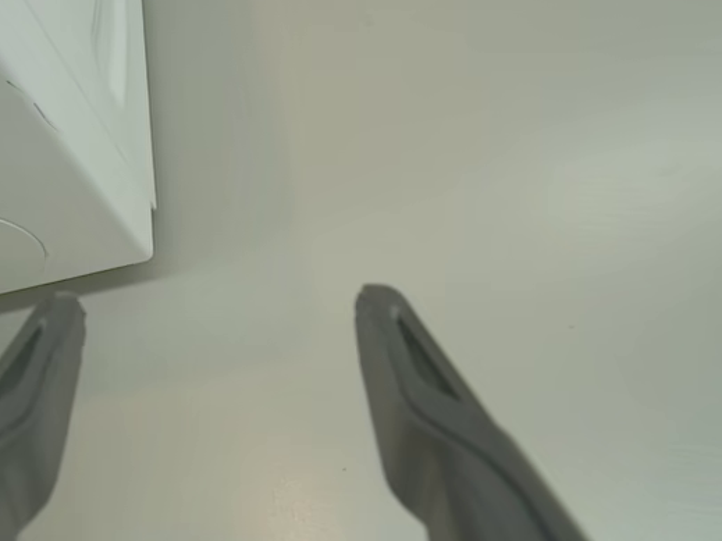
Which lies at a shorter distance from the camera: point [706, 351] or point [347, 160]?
Point [706, 351] sits closer.

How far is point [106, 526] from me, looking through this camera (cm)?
Somewhere near 37.2 cm.

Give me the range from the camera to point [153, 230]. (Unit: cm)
It's about 45.2 cm away.

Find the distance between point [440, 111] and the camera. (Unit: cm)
Its depth is about 47.2 cm.

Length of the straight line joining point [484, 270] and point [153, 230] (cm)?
approx 21.2 cm

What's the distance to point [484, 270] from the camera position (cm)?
Around 42.0 cm.

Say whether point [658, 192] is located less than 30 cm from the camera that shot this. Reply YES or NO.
NO.

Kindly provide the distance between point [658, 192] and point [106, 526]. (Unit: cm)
I get 36.4 cm.

